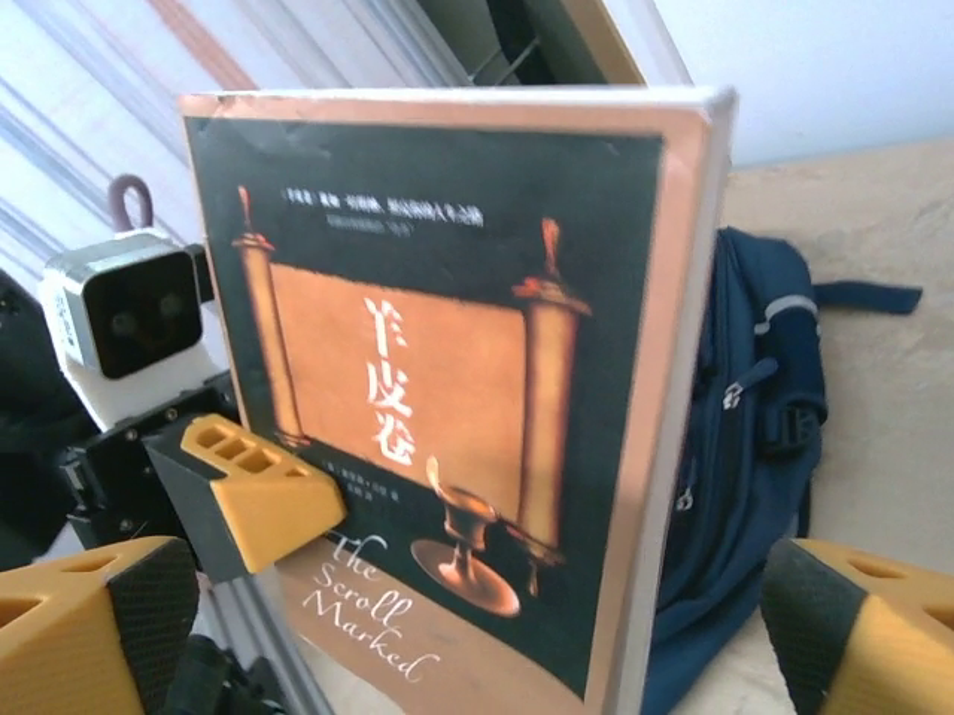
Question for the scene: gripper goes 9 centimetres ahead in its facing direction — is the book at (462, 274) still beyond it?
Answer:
No
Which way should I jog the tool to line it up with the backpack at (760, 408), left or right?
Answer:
Right
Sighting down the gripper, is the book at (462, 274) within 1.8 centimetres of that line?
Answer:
No
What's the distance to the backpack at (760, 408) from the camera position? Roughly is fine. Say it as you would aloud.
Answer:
Forty centimetres
